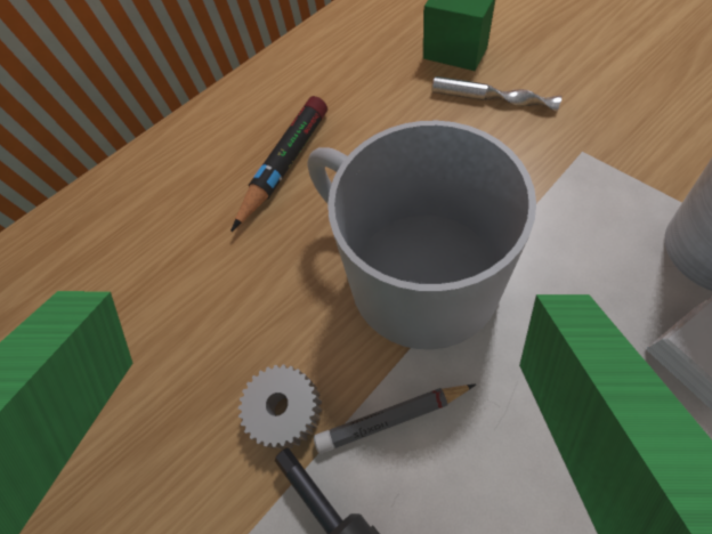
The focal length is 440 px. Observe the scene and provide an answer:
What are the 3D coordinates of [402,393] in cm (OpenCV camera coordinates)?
(2.5, 6.9, 24.1)

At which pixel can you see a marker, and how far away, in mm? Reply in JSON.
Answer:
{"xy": [282, 158], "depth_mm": 308}

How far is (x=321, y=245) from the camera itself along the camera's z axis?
290 millimetres

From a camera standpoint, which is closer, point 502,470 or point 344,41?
point 502,470

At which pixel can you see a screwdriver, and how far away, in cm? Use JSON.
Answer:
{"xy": [322, 507], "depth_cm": 20.5}

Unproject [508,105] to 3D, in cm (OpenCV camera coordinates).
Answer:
(11.2, -11.9, 32.5)

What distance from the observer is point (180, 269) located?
0.29 meters

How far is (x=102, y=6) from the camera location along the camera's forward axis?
39.0 centimetres

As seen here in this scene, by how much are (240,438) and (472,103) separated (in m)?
0.28

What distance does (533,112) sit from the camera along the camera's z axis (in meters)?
0.32

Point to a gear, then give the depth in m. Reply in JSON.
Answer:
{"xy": [267, 401], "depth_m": 0.233}

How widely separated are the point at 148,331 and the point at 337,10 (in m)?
0.32

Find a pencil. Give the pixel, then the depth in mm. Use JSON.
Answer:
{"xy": [387, 418], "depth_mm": 227}

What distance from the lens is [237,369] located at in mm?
259

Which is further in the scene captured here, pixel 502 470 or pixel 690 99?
pixel 690 99

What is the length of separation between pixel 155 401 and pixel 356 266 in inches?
6.14

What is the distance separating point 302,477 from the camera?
21.2cm

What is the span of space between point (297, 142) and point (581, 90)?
0.21 metres

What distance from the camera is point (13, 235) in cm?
32.5

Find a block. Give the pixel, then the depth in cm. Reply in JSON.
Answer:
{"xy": [696, 352], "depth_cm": 21.3}

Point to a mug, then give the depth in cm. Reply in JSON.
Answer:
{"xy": [427, 227], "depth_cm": 28.1}

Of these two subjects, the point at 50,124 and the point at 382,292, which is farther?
the point at 50,124

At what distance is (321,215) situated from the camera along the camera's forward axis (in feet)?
0.99
